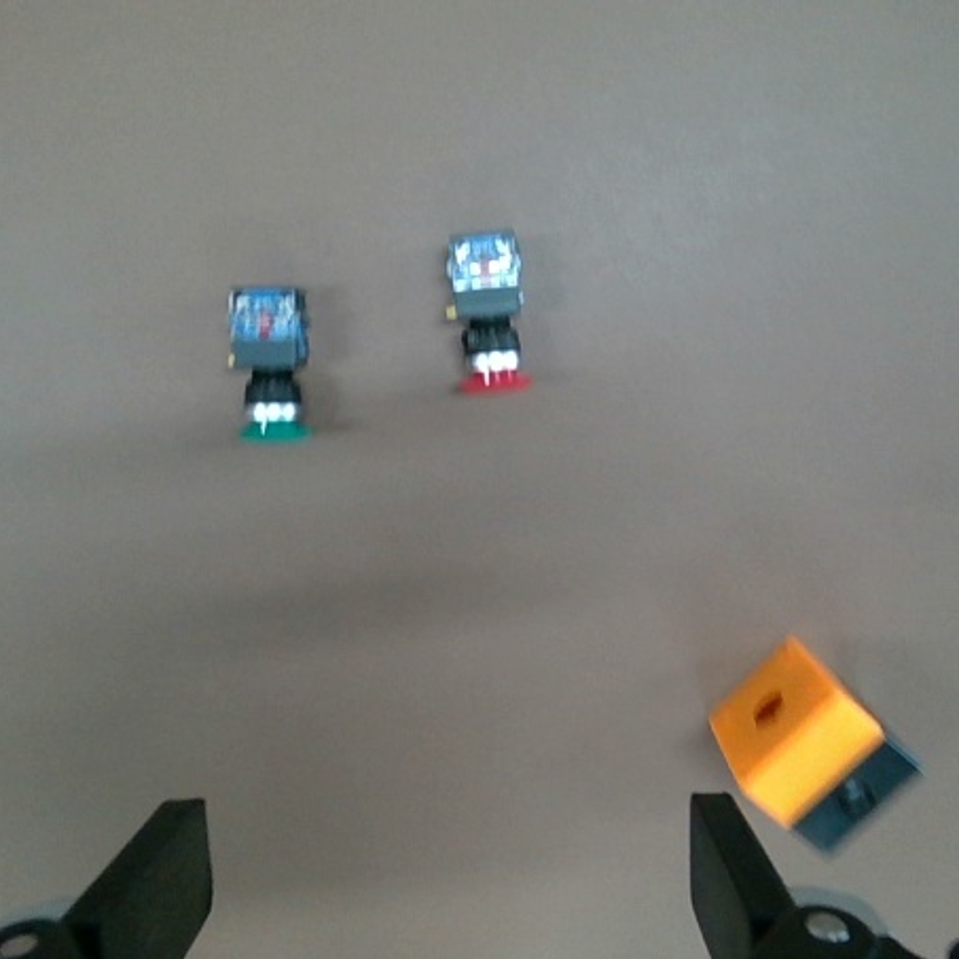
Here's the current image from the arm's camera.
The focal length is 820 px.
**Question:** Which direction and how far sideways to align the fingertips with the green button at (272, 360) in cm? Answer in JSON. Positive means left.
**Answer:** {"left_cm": 10.6}

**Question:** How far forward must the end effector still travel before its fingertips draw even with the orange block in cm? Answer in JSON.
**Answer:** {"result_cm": 24.2}

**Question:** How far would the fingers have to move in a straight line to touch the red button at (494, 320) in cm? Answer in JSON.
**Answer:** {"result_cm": 30.1}

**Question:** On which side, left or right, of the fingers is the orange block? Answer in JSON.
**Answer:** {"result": "right"}

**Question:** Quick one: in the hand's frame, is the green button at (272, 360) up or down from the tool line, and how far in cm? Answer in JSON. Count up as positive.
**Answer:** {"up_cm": 10.6}

